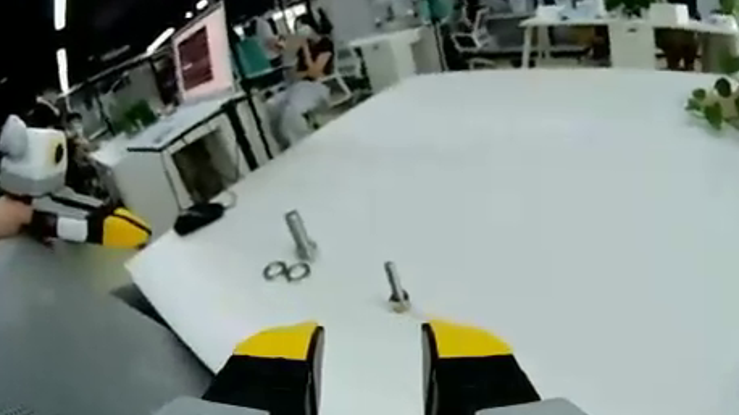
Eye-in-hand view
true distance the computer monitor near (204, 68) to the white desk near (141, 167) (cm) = 136
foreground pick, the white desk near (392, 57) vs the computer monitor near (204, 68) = computer monitor
